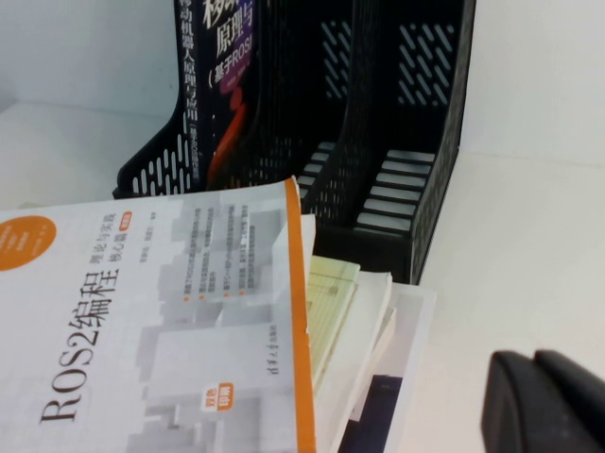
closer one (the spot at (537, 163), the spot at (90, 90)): spot at (537, 163)
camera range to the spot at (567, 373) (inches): 4.1
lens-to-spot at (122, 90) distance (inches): 28.9
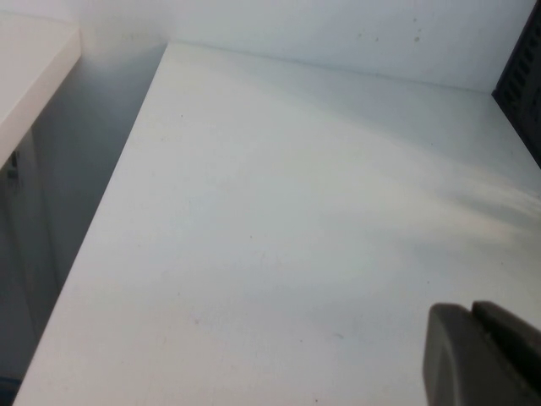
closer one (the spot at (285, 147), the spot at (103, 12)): spot at (285, 147)
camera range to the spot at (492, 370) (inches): 3.2
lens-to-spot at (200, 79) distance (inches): 19.7
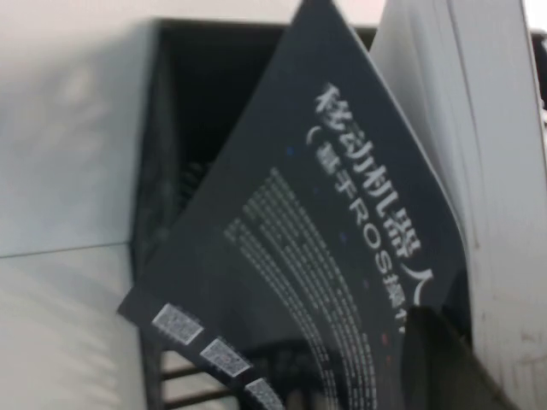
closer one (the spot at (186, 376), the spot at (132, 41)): spot at (132, 41)
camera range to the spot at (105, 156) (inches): 15.8
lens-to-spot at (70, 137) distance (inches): 14.6
